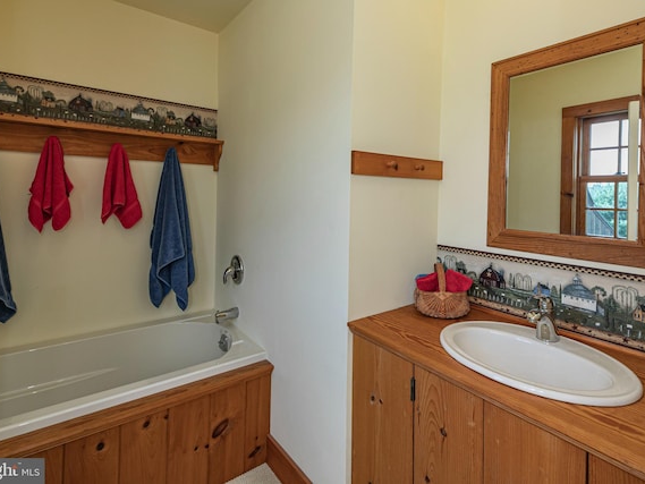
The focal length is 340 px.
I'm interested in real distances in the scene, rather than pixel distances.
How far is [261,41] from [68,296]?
1837 millimetres

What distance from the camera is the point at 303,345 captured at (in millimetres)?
1544

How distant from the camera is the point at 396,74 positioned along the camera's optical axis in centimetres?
138

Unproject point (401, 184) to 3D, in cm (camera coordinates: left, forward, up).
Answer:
(-34, 144, 25)

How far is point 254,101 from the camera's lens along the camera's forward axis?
6.32 ft

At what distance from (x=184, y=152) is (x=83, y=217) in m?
0.72

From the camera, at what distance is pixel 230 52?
223cm

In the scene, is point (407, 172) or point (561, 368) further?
point (407, 172)

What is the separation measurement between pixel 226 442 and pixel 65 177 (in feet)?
5.41

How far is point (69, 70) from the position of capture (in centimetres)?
197

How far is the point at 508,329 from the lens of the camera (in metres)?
1.21

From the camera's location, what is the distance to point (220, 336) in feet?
7.16

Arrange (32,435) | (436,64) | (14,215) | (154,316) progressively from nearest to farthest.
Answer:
(32,435), (436,64), (14,215), (154,316)

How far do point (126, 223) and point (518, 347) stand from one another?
2.14m

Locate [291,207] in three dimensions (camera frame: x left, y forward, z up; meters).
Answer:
(0.14, 1.59, 0.16)

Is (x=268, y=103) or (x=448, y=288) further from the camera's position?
(x=268, y=103)

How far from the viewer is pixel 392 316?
4.51 ft

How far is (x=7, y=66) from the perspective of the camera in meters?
1.81

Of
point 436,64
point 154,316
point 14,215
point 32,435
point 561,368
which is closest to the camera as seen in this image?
point 561,368

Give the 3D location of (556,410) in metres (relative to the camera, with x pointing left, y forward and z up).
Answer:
(-0.53, 0.76, -0.38)

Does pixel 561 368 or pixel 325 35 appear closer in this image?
pixel 561 368

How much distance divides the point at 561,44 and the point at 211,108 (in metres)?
2.06

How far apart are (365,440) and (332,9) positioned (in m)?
1.66
